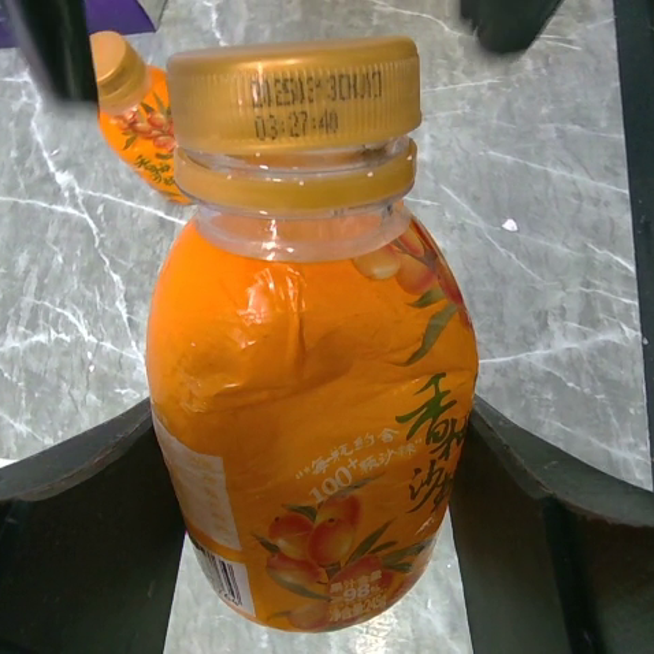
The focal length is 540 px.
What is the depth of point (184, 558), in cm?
32.5
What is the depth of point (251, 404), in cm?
8.6
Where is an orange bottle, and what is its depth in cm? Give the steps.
Pixel: (308, 408)
Edges: (146, 350), (471, 323)
Size in the image = √((471 - 146)² + (350 - 323)²) = 326 px
Physical size ≈ 5.9 cm
Depth = focal length · physical size / size in the image = 540 · 5.9 / 326 = 9.8 cm
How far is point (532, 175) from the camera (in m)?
0.35
